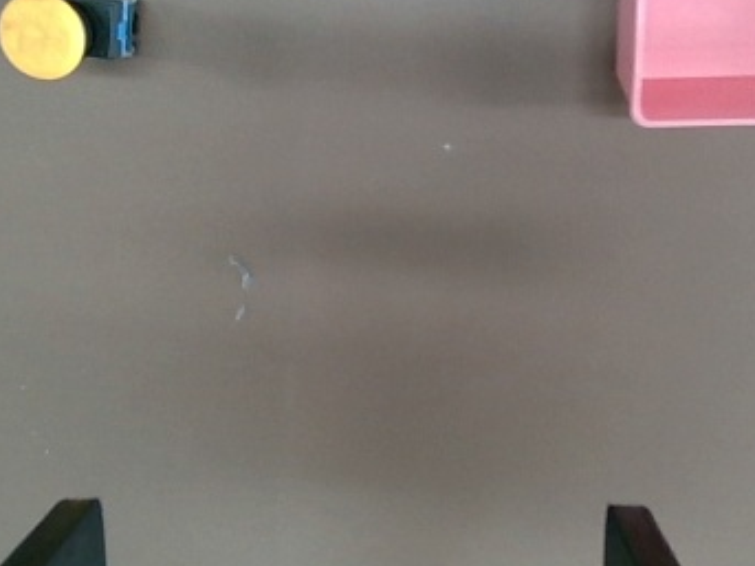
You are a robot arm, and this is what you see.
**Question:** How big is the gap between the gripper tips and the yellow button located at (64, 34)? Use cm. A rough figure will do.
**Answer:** about 30 centimetres

